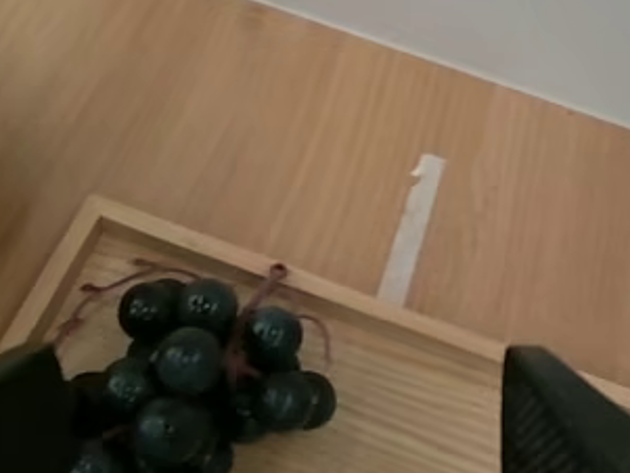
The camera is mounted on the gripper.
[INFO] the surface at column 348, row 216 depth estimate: 37.1 cm
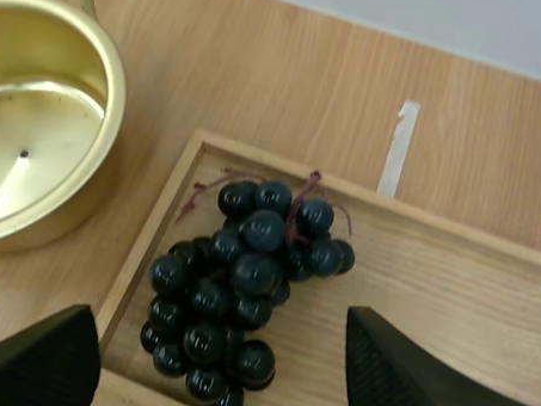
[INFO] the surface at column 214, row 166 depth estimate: 30.6 cm
